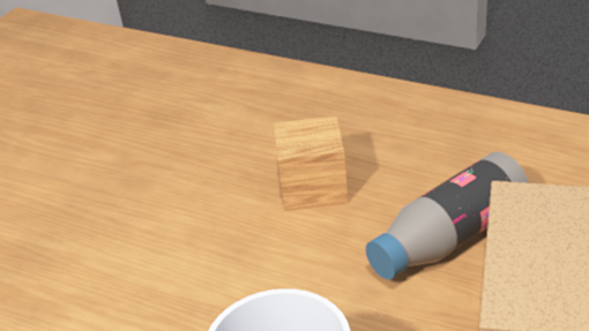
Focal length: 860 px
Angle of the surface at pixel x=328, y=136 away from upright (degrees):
90
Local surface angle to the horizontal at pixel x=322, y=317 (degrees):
82
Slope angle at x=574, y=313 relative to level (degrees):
0
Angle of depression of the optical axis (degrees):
36
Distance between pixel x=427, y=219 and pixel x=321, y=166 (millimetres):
106
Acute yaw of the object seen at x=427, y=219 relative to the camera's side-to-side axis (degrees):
38
